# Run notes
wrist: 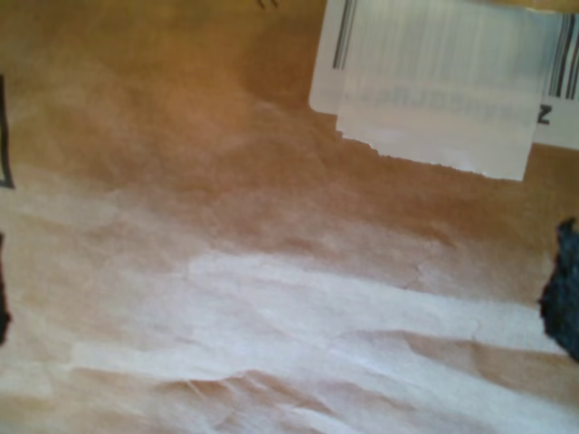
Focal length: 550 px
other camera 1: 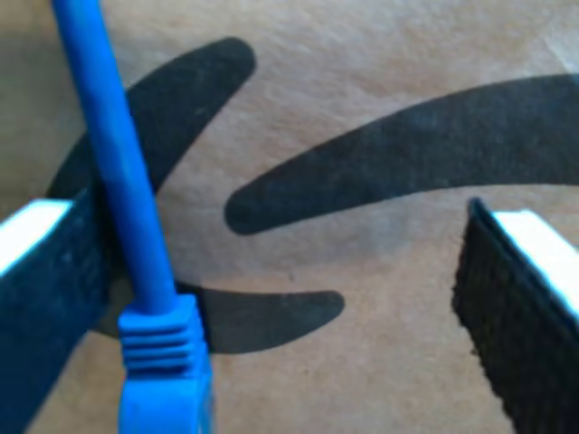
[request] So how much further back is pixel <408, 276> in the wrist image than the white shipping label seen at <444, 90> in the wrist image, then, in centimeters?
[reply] 2.6 centimeters
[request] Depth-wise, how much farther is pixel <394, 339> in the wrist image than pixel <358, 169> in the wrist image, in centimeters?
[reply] 3.2 centimeters
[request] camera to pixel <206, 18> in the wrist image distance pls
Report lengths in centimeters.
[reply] 15.4 centimeters
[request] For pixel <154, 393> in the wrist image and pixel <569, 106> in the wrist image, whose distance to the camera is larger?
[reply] pixel <154, 393> in the wrist image
